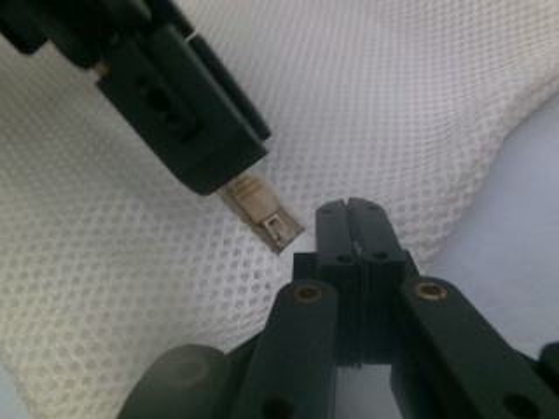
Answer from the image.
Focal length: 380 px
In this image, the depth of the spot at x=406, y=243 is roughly 9.7 cm.
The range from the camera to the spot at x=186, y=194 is 11.9 cm.
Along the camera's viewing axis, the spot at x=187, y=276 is 10.1 cm out.
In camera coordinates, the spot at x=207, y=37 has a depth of 18.6 cm.
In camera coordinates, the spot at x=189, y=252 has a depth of 10.6 cm.
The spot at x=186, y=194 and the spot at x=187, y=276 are 2.9 cm apart.
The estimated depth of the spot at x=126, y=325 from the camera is 9.5 cm.
